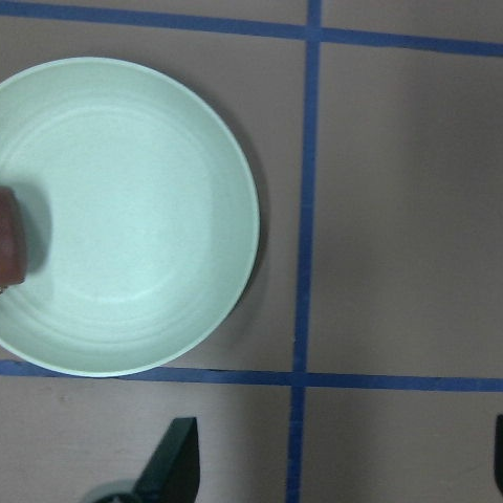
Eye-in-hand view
> Along the hand's own axes, what displacement gets it to the plate seen at (129,177)?
A. 13 cm left; 9 cm up; 18 cm forward
B. 13 cm right; 9 cm down; 18 cm forward
C. 13 cm left; 9 cm down; 18 cm forward
D. 13 cm right; 9 cm up; 18 cm forward
A
